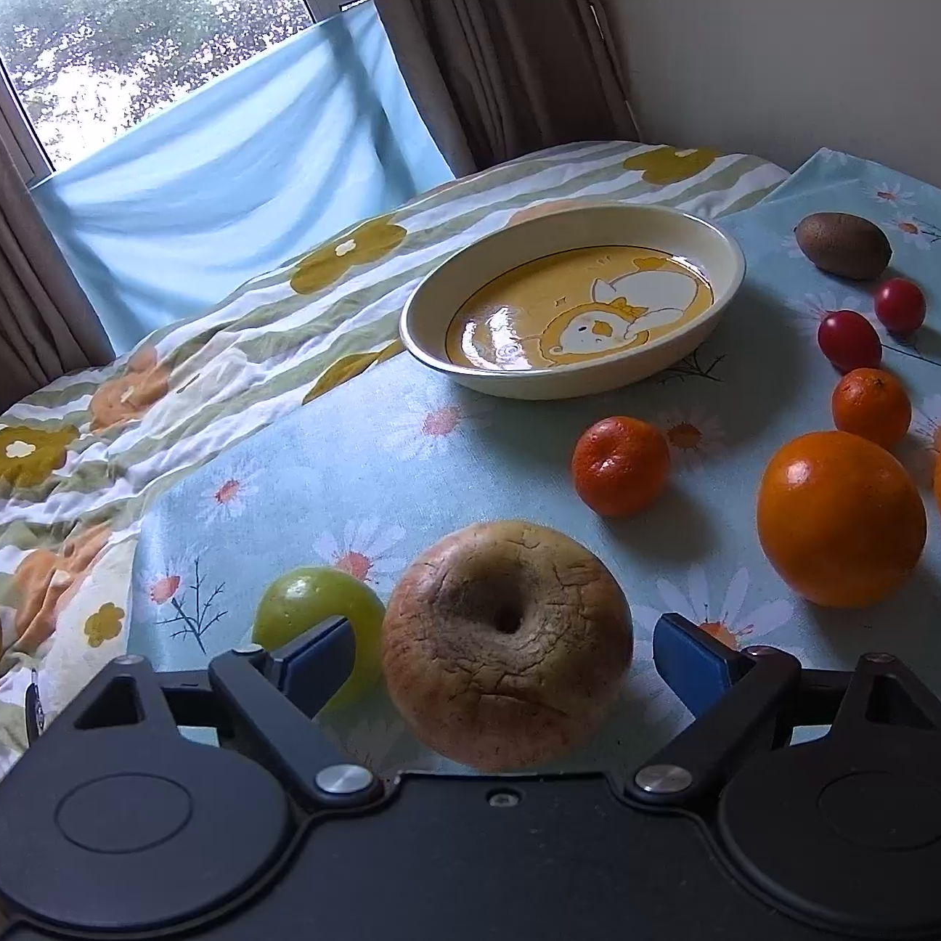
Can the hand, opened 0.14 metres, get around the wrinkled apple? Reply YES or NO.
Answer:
YES
